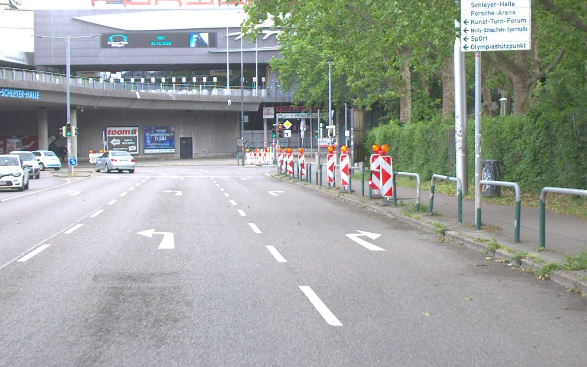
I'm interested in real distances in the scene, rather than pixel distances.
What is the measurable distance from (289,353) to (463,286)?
5051 millimetres

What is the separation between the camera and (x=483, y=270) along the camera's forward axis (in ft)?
52.3

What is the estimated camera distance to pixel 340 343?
968 centimetres

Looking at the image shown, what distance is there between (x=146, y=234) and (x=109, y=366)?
13.4 meters

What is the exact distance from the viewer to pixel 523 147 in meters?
34.4

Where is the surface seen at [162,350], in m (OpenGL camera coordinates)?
(-0.98, -1.25, -9.22)

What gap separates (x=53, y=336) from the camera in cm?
986

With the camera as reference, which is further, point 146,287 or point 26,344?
point 146,287

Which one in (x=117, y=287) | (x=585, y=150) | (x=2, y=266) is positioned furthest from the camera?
(x=585, y=150)

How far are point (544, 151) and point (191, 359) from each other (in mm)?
23303

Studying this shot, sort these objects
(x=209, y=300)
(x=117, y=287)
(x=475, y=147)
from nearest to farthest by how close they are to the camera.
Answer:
(x=209, y=300), (x=117, y=287), (x=475, y=147)

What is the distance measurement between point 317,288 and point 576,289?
2.95 m

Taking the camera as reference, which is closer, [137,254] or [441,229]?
[137,254]

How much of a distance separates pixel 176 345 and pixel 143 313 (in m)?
1.70

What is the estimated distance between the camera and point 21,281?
13776 mm

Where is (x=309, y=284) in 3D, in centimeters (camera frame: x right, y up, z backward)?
(18, -114, -1387)

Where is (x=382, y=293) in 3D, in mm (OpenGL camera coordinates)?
(948, -1165, -12995)

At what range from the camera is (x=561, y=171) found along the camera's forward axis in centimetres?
3025

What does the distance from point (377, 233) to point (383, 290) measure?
9517 mm

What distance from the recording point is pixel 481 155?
130ft

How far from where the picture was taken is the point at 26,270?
15.0 m

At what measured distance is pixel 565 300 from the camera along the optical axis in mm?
12680

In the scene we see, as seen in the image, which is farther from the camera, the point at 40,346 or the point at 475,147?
the point at 475,147
